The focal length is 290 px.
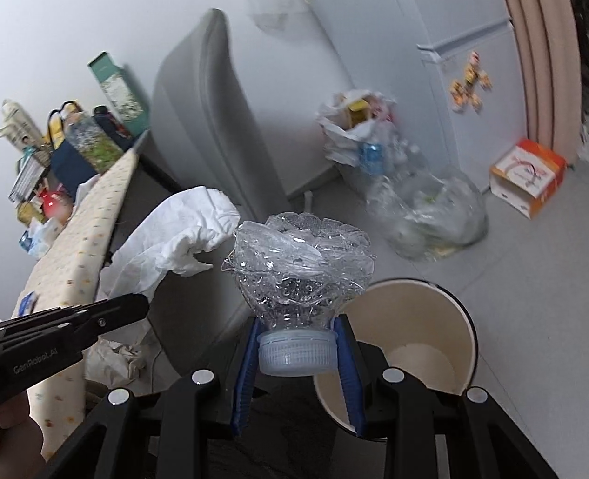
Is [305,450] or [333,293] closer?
[333,293]

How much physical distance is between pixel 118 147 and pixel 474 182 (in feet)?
3.631

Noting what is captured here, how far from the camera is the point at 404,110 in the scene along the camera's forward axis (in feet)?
2.783

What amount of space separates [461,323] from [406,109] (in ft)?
2.479

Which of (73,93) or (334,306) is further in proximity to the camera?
(73,93)

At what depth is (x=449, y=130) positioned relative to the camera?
701mm

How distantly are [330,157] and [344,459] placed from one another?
100.7 centimetres

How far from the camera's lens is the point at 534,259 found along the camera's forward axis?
2.123ft

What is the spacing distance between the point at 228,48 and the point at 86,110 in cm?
83.9

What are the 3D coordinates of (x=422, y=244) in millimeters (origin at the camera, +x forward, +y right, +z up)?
(823, 395, -14)

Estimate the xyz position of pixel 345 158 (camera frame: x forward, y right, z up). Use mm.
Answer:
(981, 181, 291)

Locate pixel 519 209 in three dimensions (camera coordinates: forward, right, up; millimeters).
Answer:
(765, 782, 112)

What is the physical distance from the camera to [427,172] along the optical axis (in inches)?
35.78

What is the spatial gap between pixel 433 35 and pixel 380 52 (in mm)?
241

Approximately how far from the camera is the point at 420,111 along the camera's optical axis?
766 mm

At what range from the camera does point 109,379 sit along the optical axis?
45.63 inches

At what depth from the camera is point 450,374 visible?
1.507ft

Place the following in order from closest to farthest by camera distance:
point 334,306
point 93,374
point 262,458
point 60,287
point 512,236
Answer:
point 334,306 → point 60,287 → point 262,458 → point 512,236 → point 93,374

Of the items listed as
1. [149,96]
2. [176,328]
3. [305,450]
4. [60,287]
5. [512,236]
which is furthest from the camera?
[149,96]

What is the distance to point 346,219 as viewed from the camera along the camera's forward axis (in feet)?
3.798

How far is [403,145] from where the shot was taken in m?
0.903

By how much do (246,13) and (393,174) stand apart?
796 millimetres

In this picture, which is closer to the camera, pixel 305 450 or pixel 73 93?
pixel 305 450
